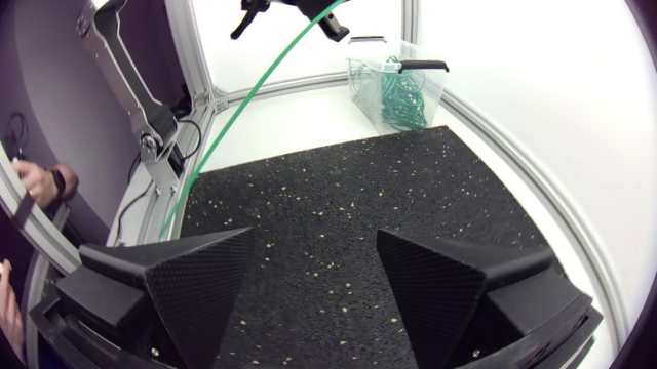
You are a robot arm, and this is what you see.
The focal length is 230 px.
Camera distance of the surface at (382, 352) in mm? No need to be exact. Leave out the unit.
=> 191
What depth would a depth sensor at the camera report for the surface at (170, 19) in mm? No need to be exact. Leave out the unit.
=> 479
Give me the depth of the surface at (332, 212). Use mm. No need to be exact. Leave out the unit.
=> 348
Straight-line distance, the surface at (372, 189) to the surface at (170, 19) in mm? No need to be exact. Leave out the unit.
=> 724
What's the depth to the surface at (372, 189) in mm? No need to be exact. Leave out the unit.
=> 375
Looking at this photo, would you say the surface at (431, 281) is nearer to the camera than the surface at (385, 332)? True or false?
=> True.
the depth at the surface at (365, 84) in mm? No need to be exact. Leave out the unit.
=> 495
